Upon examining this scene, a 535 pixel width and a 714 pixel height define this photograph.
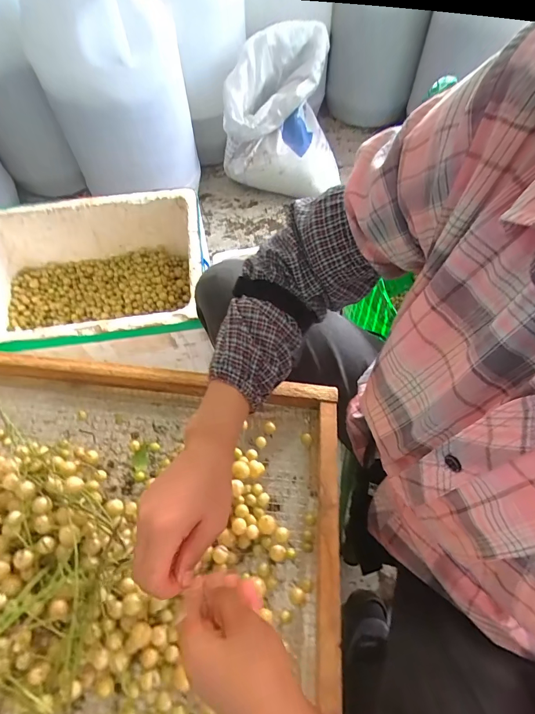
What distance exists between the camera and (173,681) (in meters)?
0.357

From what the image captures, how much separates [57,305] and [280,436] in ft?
2.215

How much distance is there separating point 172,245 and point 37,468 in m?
0.636

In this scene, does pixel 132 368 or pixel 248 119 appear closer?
pixel 132 368

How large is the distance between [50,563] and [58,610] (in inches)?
2.37

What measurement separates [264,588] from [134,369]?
12.17 inches

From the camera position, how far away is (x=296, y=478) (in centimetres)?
50.4

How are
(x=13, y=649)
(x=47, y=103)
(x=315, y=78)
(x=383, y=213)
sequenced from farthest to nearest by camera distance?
(x=315, y=78)
(x=47, y=103)
(x=13, y=649)
(x=383, y=213)

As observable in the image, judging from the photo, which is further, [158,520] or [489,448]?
[158,520]

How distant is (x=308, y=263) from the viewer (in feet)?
1.180

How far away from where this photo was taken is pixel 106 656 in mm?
359

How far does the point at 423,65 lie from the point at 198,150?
32.43 inches

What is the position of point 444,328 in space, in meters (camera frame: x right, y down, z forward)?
(0.119, -0.019, 0.249)

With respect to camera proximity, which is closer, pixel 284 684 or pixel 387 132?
pixel 284 684

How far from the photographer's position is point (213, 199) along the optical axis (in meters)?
1.326

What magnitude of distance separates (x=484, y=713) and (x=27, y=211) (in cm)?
105.7

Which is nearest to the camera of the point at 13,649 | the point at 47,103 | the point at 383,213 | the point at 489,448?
the point at 489,448

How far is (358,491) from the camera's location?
0.571 metres

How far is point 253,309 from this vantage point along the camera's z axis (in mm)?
364

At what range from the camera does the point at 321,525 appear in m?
0.404

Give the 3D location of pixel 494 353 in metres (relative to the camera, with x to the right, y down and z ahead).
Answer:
(0.130, -0.002, 0.212)

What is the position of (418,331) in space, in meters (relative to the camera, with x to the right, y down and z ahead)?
(0.107, -0.018, 0.264)

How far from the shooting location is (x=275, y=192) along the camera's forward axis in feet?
4.170
